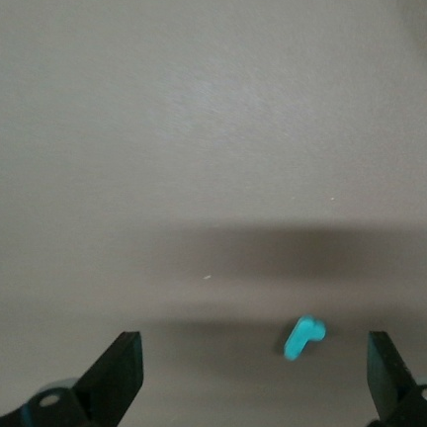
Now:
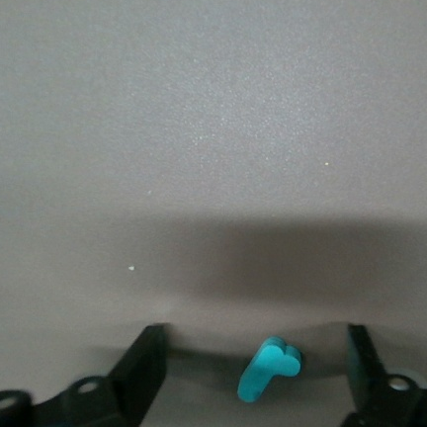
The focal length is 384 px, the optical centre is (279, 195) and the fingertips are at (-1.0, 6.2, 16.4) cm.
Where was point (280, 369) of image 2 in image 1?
[312, 335]
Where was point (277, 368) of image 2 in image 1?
[310, 335]
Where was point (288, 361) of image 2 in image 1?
[317, 330]
